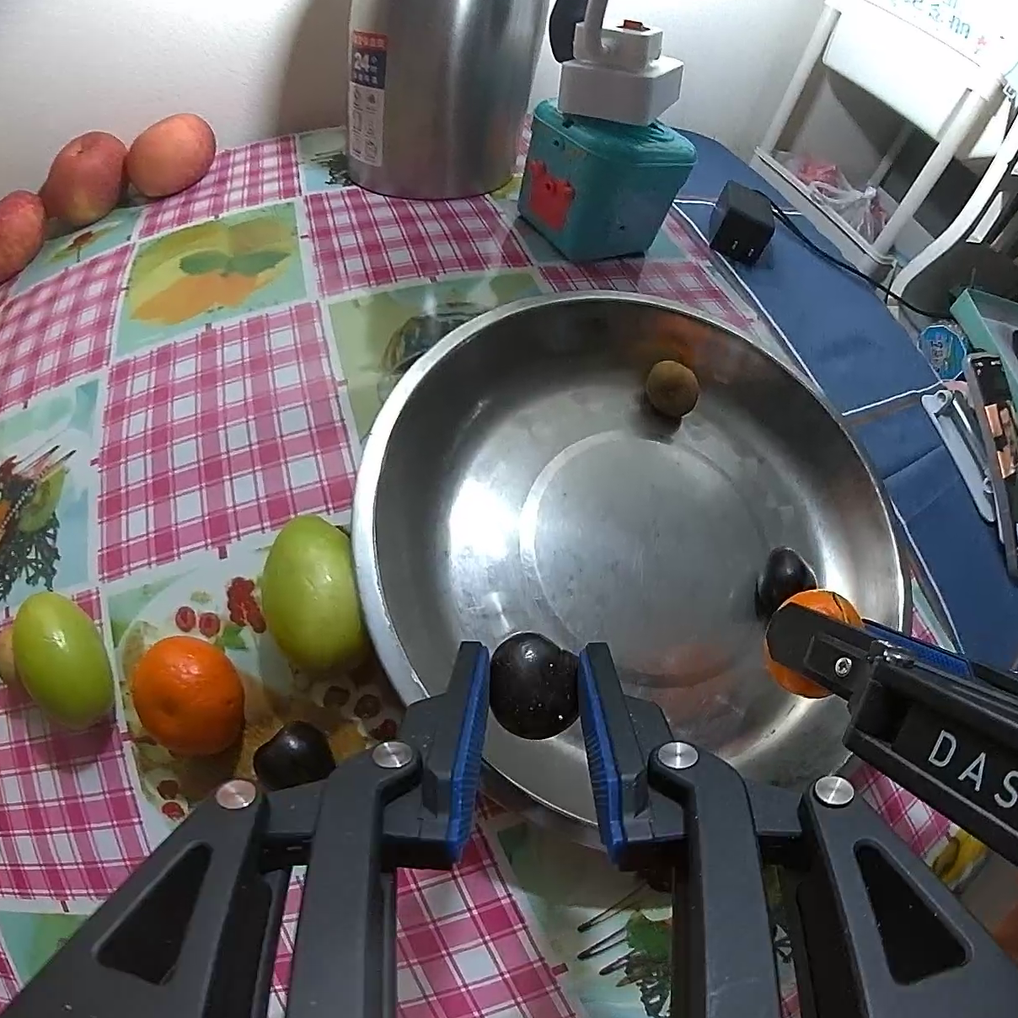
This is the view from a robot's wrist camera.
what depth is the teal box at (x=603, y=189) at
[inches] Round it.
Its depth is about 9 inches.
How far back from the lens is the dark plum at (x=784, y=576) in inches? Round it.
I'd estimate 8 inches.
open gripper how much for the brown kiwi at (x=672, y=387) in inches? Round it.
Probably around 1 inch.
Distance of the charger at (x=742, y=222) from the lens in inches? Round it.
I'd estimate 12 inches.
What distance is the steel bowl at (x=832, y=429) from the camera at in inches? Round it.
About 9 inches from the camera.
